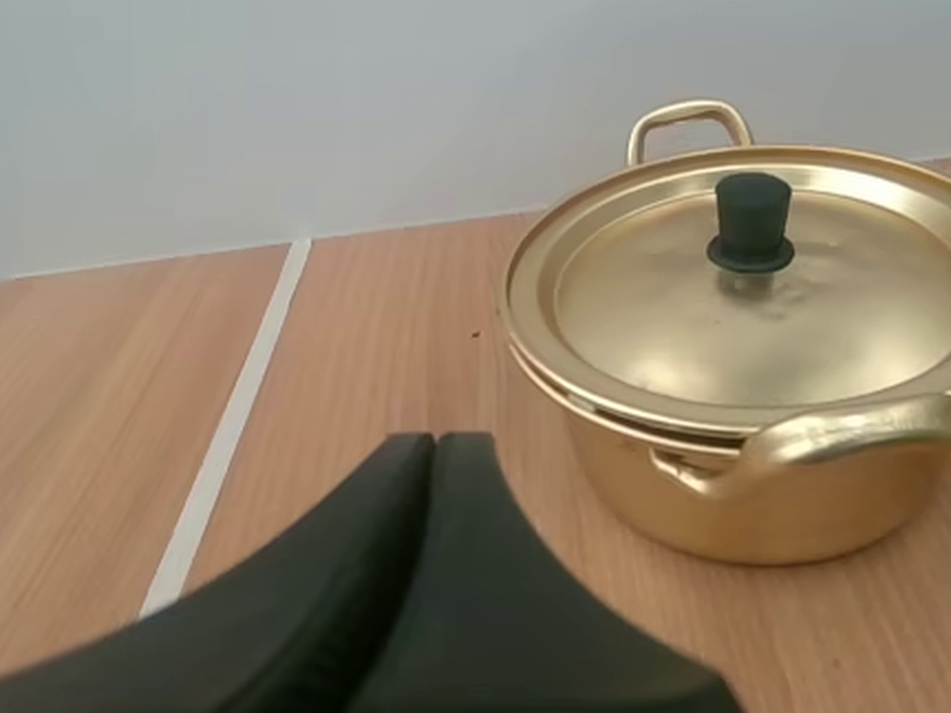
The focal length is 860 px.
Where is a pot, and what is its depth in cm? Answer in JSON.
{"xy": [793, 502], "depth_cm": 23.4}
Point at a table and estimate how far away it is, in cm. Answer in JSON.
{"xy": [23, 488], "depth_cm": 34.3}
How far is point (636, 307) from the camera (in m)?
0.28
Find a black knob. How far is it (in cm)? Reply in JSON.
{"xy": [753, 221], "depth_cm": 26.7}
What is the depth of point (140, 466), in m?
0.35
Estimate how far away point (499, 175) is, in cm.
48.1
